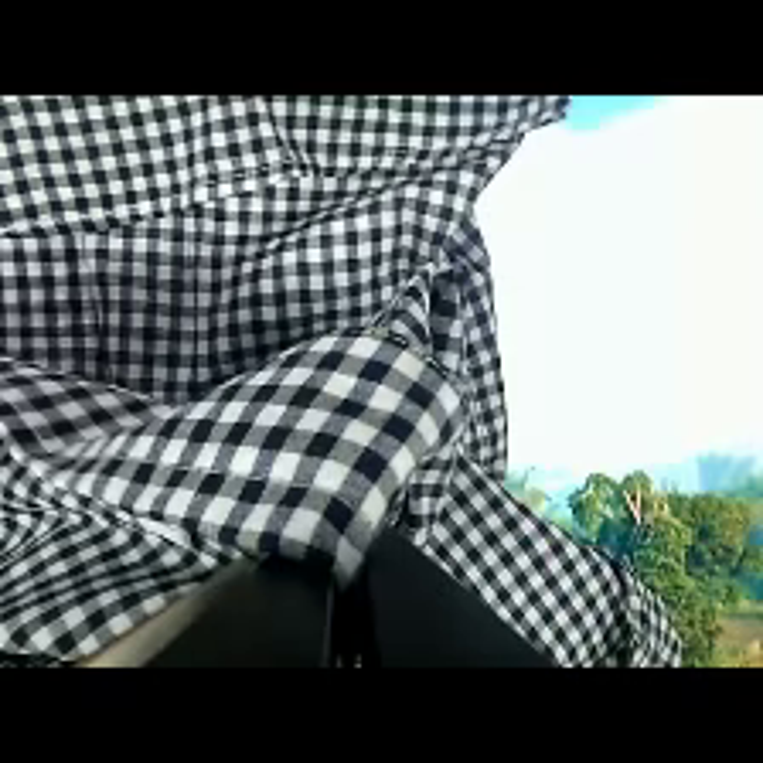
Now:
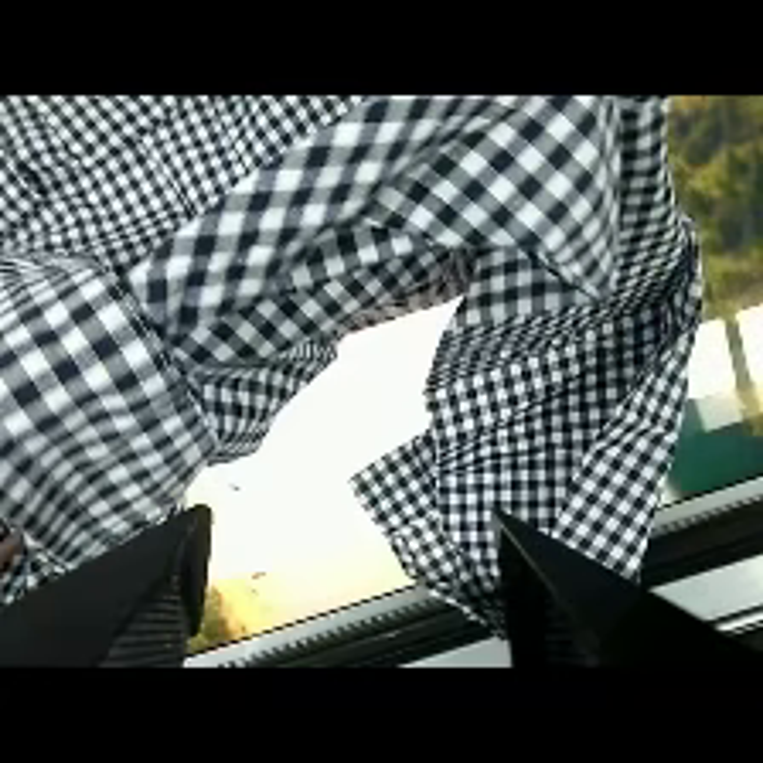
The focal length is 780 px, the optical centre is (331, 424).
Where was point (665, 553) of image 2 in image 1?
out of view
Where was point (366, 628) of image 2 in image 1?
out of view
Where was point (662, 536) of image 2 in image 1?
out of view
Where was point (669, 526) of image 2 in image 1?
out of view
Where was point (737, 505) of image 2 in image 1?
out of view
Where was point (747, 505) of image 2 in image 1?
out of view
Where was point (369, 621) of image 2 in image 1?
out of view
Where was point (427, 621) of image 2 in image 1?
out of view
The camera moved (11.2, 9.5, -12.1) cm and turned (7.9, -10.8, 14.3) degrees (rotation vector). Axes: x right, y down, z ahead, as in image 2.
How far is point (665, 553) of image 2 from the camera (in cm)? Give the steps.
In image 1: out of view, so can't triangulate
Depth ≈ 47.4 cm
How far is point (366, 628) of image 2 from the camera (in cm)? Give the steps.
In image 1: out of view, so can't triangulate
Depth ≈ 49.4 cm
